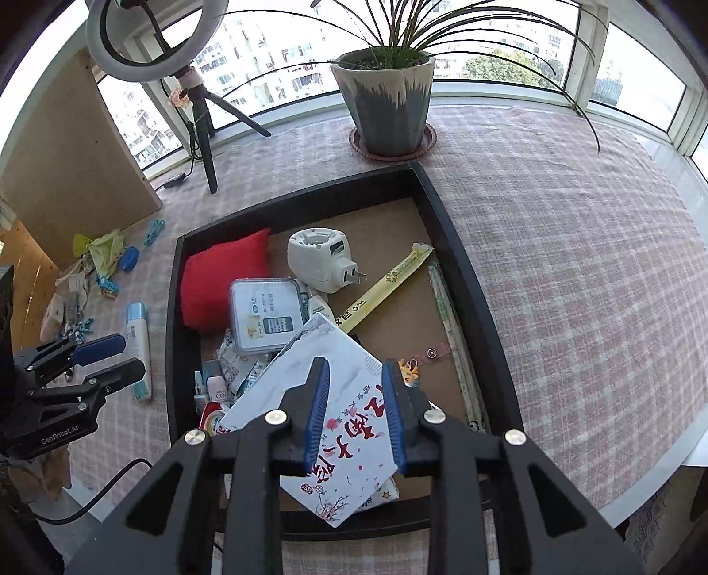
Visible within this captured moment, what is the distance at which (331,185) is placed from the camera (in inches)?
11.40

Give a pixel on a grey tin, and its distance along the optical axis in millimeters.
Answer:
(266, 314), 251 millimeters

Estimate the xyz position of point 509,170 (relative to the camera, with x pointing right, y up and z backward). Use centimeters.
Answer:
(23.3, 19.4, -32.7)

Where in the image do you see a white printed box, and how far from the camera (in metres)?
[344,413], 0.174 metres

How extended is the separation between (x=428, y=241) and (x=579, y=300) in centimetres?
20.4

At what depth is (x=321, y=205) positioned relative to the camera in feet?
1.01

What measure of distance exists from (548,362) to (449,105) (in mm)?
477

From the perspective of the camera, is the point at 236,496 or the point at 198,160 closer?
the point at 236,496

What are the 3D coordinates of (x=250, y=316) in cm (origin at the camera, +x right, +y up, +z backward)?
(-9.6, -1.6, -24.1)

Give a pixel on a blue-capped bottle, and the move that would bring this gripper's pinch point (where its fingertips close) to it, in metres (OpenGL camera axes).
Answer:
(137,345), offset (-0.293, -0.025, -0.152)

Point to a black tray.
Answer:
(460,248)

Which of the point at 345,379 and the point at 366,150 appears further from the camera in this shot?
the point at 366,150

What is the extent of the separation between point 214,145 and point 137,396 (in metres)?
0.49

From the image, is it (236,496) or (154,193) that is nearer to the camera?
(236,496)

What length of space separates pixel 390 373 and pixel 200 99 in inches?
18.65

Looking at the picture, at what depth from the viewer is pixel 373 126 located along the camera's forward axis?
30.7 cm

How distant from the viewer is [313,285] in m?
0.27

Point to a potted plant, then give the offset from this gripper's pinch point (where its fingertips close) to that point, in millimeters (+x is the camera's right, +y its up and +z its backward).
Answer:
(385, 102), offset (37, 272, -134)

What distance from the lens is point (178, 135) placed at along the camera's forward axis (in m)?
0.38

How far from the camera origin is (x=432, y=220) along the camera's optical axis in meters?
0.27

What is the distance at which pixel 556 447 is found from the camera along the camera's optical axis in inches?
7.58

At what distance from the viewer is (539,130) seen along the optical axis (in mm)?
364

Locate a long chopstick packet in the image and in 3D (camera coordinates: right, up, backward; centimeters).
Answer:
[456,341], at (9.9, -3.9, -24.8)
